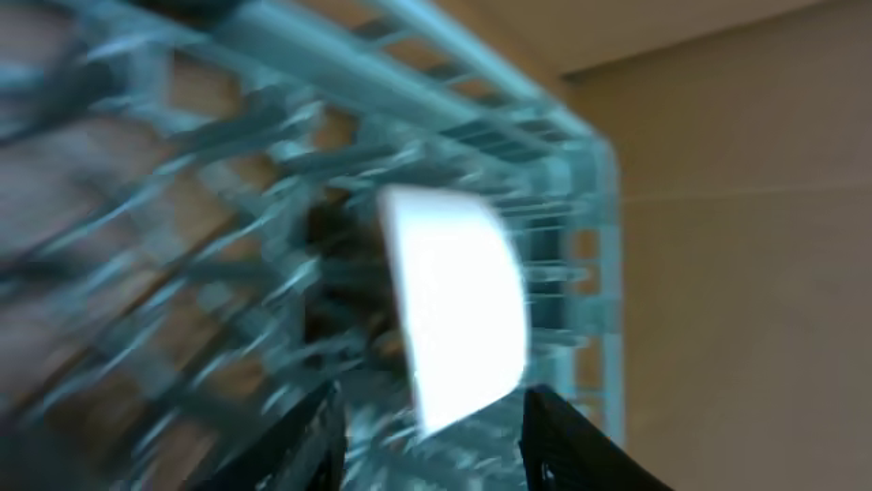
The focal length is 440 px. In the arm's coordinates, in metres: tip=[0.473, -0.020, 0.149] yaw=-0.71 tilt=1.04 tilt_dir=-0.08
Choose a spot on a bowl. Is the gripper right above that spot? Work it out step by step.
Bowl: at (457, 300)
Where the gripper would land: (151, 351)
Offset right in the image ~ 0.068 m
Offset up in the image ~ 0.021 m
Image right, in the arm's axes = (cos(yaw), sin(yaw)) = (cos(-0.71), sin(-0.71)) = (0.758, -0.652)
Image up, in the arm's axes = (-sin(yaw), cos(yaw)) = (0.652, 0.758)
Move = offset right * image right + offset up * image up = 0.068 * (0.758, -0.652) + 0.021 * (0.652, 0.758) = (0.065, -0.028) m
Goal = tip + move = (0.473, -0.020) + (0.065, -0.028) = (0.538, -0.048) m
Distance to move = sqrt(0.065**2 + (-0.028)**2) = 0.071 m
Lined up (within 0.02 m)? 0.071 >= 0.02, so no
